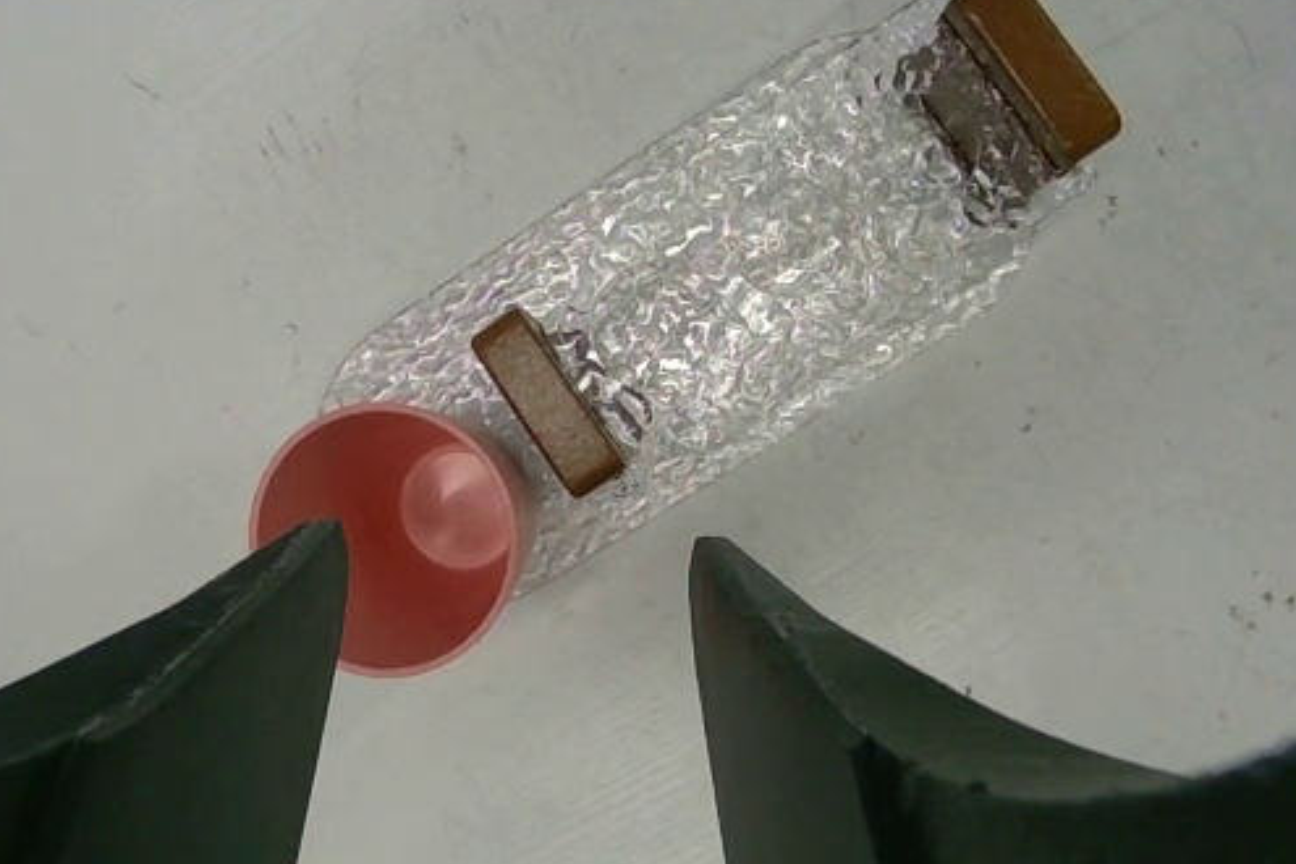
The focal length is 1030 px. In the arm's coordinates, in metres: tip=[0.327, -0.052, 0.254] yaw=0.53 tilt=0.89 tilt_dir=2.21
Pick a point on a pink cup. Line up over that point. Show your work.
Pink cup: pixel (433, 509)
Where the gripper would land: (625, 483)
Offset right in the image ~ -0.073 m
Offset up in the image ~ -0.010 m
Image right, in the arm's axes = (cos(yaw), sin(yaw)) = (cos(0.53), sin(0.53)) = (0.863, 0.506)
Image up, in the arm's axes = (-sin(yaw), cos(yaw)) = (-0.506, 0.863)
Move = offset right * image right + offset up * image up = -0.073 * (0.863, 0.506) + (-0.010) * (-0.506, 0.863) = (-0.058, -0.046) m
Target = tip + move = (0.327, -0.052) + (-0.058, -0.046) = (0.269, -0.098) m
Distance to move = sqrt((-0.058)**2 + (-0.046)**2) = 0.074 m
Lined up before the move (within 0.02 m)? 0.074 >= 0.02, so no
